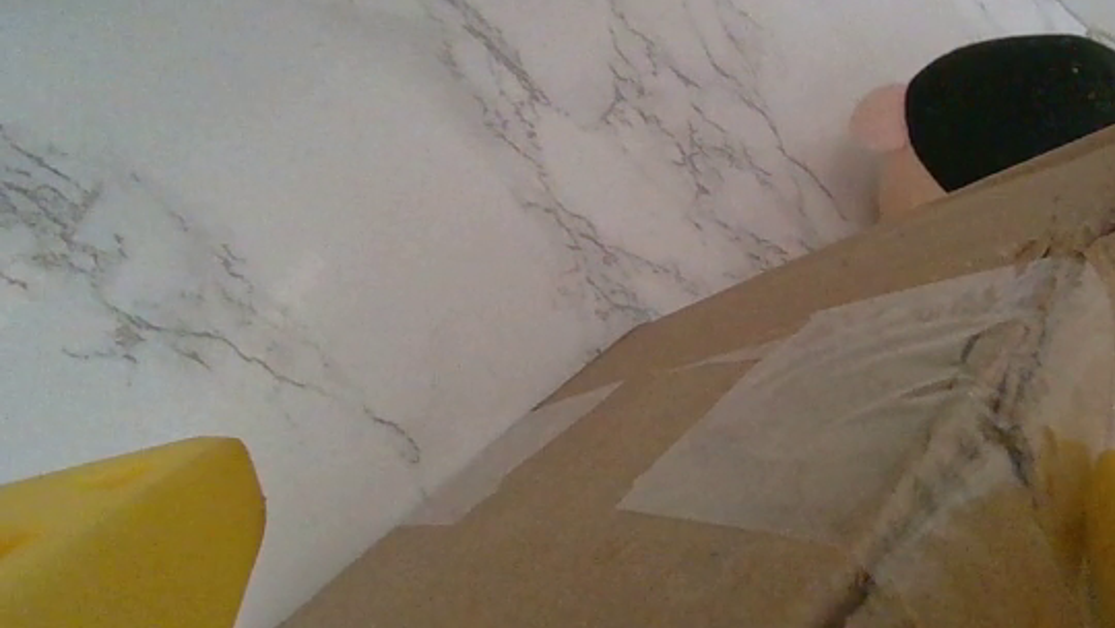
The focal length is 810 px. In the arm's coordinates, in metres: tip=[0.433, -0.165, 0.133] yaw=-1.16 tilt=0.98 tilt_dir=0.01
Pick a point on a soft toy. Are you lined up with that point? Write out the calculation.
Soft toy: pixel (994, 104)
Where the gripper would land if lowered straight down: (666, 488)
Error right in the picture ≈ 0.152 m
Error up in the picture ≈ 0.124 m
Picture right, in the arm's axes = (cos(yaw), sin(yaw)) = (cos(-1.16), sin(-1.16)) = (0.399, -0.917)
Picture up, in the arm's axes = (-sin(yaw), cos(yaw)) = (0.917, 0.399)
Move = error right × picture right + error up × picture up = 0.152 × (0.399, -0.917) + 0.124 × (0.917, 0.399) = (0.174, -0.090) m
Goal = tip + move = (0.433, -0.165) + (0.174, -0.090) = (0.607, -0.255) m
Distance to move = √(0.174² + (-0.090)²) = 0.196 m
Lined up (within 0.02 m)? 0.196 ≥ 0.02, so no
